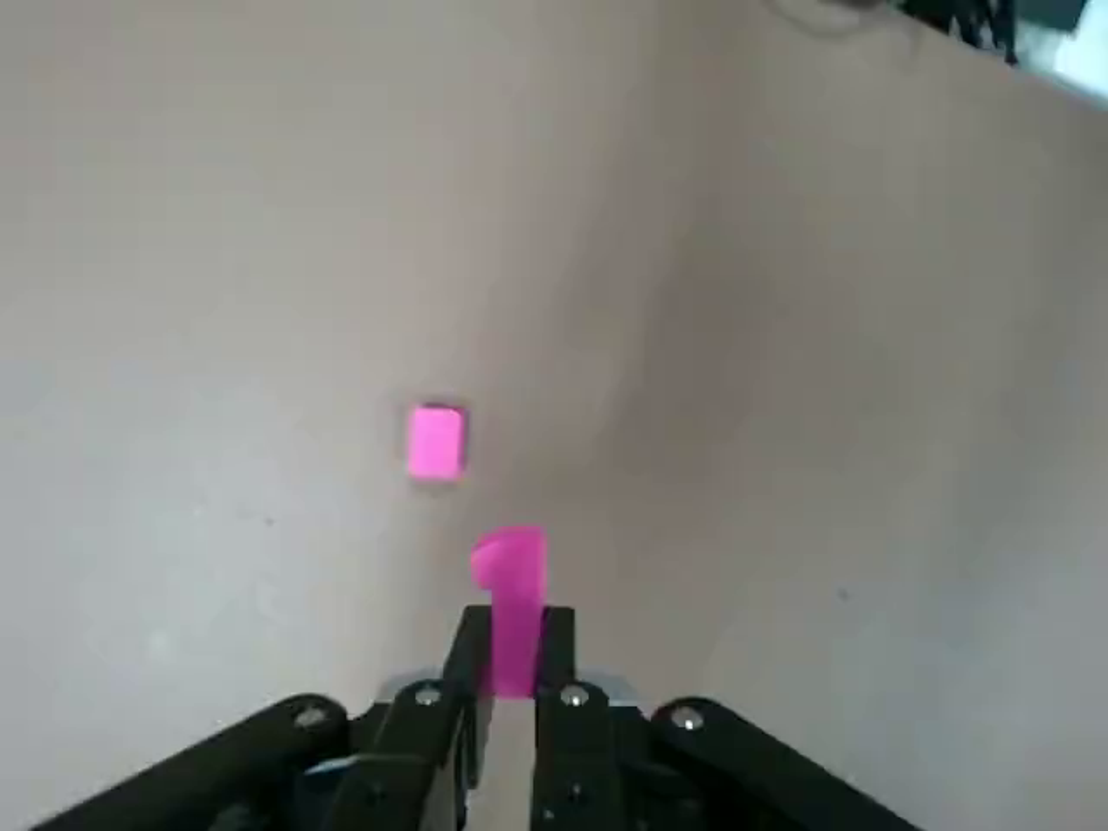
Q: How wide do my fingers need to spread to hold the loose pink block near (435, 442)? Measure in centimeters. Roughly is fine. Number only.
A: 3
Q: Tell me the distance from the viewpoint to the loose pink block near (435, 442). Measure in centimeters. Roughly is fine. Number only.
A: 32
